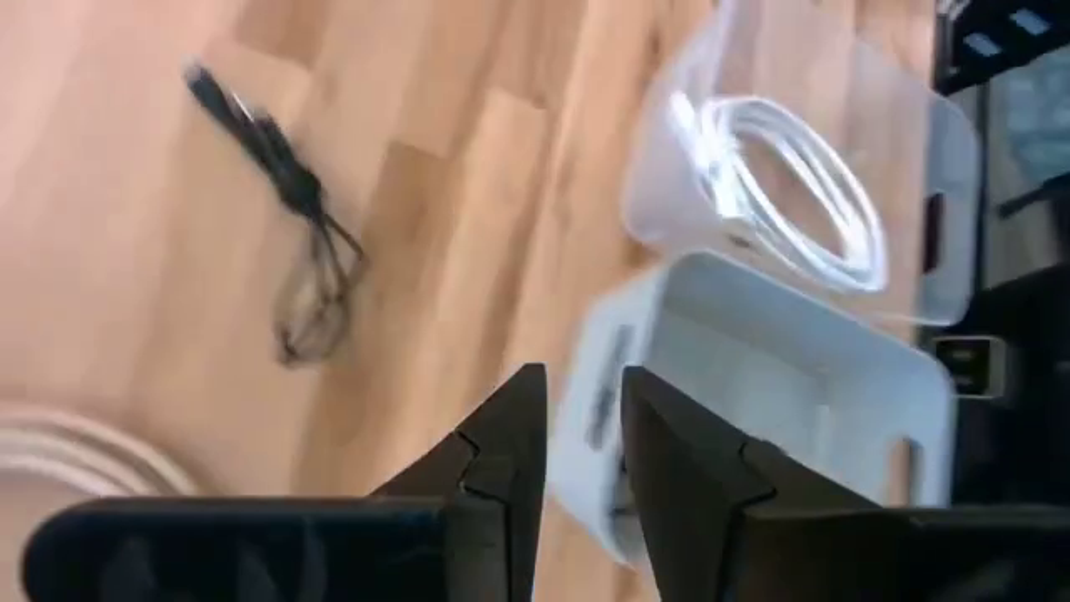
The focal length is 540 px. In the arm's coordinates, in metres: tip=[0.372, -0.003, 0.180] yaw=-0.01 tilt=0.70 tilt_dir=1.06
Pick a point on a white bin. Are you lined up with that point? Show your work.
White bin: pixel (830, 390)
Going straight down, the gripper lands at: (428, 425)
Error right in the image ≈ 0.253 m
Error up in the image ≈ 0.025 m
Image right, in the arm's axes = (cos(yaw), sin(yaw)) = (cos(-0.01), sin(-0.01)) = (1.000, -0.010)
Image up, in the arm's axes = (-sin(yaw), cos(yaw)) = (0.010, 1.000)
Move = error right × image right + error up × image up = 0.253 × (1.000, -0.010) + 0.025 × (0.010, 1.000) = (0.253, 0.022) m
New position = tip + move = (0.372, -0.003) + (0.253, 0.022) = (0.625, 0.019) m
Distance to move = √(0.253² + 0.022²) = 0.254 m
Lined up (within 0.02 m)? 0.254 ≥ 0.02, so no
